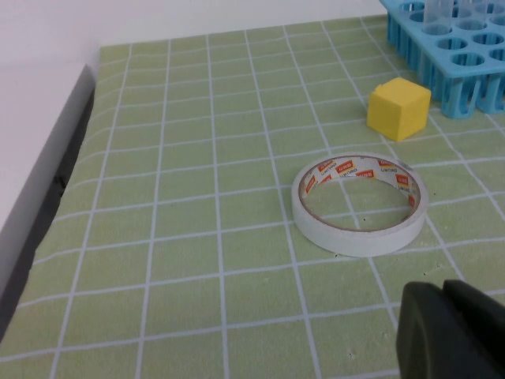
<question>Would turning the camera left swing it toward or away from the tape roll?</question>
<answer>away from</answer>
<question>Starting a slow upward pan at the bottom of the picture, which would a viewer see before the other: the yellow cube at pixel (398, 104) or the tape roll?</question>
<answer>the tape roll</answer>
